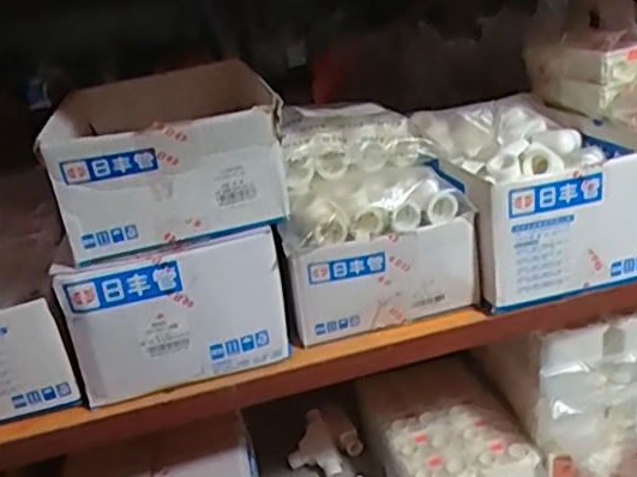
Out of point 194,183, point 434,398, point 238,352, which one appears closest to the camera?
point 194,183

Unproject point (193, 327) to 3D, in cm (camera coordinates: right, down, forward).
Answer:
(-11.5, 8.2, 63.6)

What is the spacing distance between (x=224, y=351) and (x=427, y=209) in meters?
0.238

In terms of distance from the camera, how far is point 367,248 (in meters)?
0.658

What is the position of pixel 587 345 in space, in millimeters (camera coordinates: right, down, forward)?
(307, 123, 774)

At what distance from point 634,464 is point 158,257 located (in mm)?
654

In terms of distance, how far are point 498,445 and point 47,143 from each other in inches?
25.03

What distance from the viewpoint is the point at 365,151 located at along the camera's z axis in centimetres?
69.4

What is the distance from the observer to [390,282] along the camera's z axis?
26.89 inches

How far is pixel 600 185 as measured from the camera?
2.172 feet

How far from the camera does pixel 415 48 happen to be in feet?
3.807

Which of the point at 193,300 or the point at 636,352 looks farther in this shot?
the point at 636,352

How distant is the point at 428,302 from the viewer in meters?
0.711

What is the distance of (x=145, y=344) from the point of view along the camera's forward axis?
626mm

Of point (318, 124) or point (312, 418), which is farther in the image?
point (312, 418)

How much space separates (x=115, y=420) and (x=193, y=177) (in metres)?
0.231

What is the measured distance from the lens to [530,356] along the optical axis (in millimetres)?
806

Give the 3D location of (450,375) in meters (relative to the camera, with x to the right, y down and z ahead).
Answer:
(0.199, 0.207, 1.026)

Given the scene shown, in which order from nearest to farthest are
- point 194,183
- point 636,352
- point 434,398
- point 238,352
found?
point 194,183
point 238,352
point 636,352
point 434,398

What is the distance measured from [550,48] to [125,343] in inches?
23.66

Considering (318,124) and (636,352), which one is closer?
(318,124)

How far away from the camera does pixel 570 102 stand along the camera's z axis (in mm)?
827

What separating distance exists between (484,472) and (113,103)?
60.1cm
